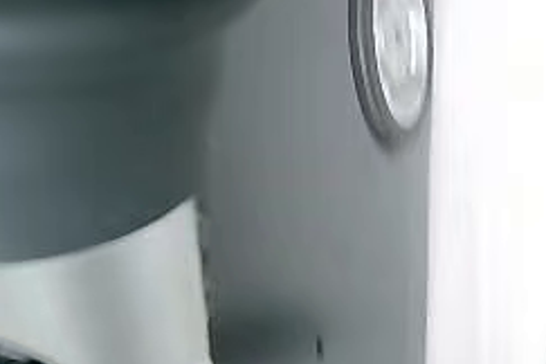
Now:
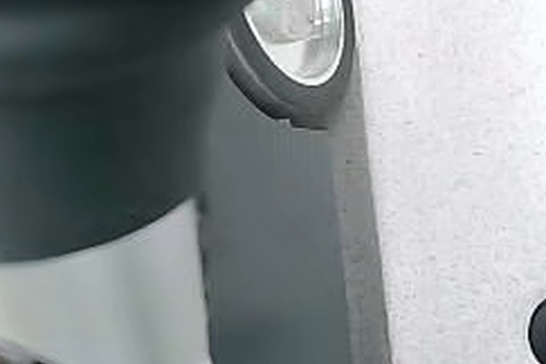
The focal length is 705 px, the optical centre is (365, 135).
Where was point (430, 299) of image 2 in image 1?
[467, 314]
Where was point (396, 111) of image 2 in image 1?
[459, 144]
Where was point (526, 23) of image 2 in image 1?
out of view
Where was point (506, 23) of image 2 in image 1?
out of view
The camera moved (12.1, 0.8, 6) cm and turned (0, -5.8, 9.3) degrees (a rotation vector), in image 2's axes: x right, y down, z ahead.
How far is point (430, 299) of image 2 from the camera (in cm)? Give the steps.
Same point in image 1: (467, 314)
Lens distortion: small
Without the rotation = (467, 314) rotated by (0, 5.8, -9.3) degrees = (569, 293)
Parallax in x = 569 - 430 = 139 px
Pixels from centre = 569 - 365 = 204 px
Depth = (focal length * move right - pixels from centre * move ahead) / parallax = (705 * 12.1 - 204 * 6) / 139 = (8530.5 - 1224) / 139 = 7306.5 / 139 = 52.6 cm
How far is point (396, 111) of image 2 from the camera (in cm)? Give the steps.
Same point in image 1: (459, 144)
Lens distortion: small
Without the rotation = (459, 144) rotated by (0, 5.8, -9.3) degrees = (533, 123)
Parallax in x = 533 - 396 = 137 px
Pixels from centre = 533 - 365 = 168 px
Depth = (focal length * move right - pixels from centre * move ahead) / parallax = (705 * 12.1 - 168 * 6) / 137 = (8530.5 - 1008) / 137 = 7522.5 / 137 = 54.9 cm
